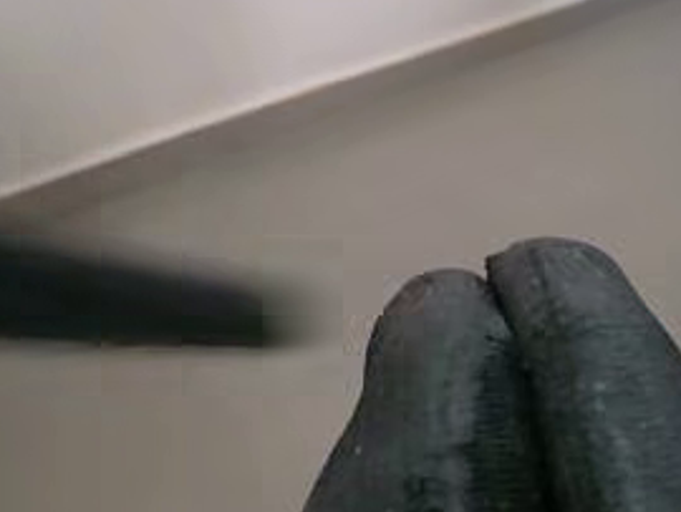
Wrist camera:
camera-to-spot at x=472, y=298 distance: 3 inches.
estimated depth of the spot at x=427, y=472: 3 inches.
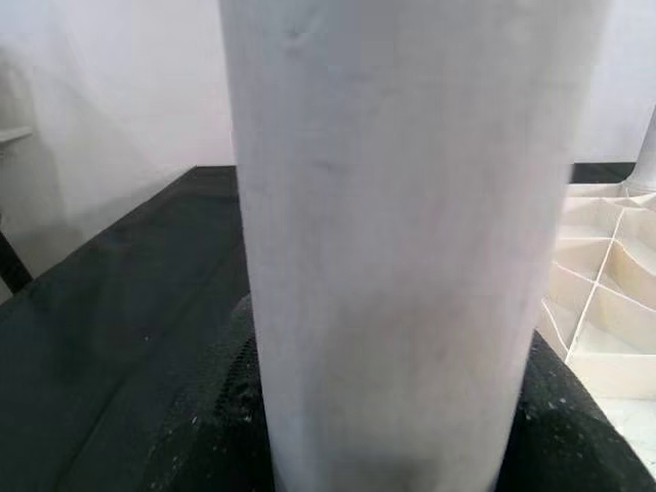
camera-to-spot at x=274, y=17 distance: 2 inches.
estimated depth of the spot at x=321, y=167: 2 inches.
